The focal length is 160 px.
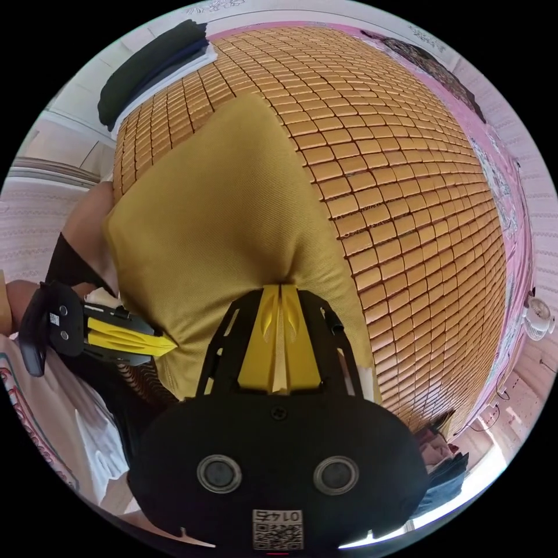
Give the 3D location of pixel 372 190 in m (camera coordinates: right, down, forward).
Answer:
(0.105, -0.106, 0.149)

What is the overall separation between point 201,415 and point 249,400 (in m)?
0.02

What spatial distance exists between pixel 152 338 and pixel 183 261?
0.316 ft

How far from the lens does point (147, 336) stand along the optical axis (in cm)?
14.1

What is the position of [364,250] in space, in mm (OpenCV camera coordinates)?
(93, -39, 164)

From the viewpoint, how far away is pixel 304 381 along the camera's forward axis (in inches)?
2.34

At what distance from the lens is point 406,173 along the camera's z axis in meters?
0.14

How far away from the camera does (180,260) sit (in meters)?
0.14

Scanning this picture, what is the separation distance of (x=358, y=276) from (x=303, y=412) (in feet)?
0.52

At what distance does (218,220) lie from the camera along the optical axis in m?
0.14

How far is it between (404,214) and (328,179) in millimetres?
104

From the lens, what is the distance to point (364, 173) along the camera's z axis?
0.14 meters

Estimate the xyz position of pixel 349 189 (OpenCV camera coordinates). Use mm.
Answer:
(75, -104, 150)

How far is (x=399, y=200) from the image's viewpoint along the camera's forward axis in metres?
0.15

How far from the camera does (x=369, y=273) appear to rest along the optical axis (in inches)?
6.63

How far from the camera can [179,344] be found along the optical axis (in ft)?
0.56
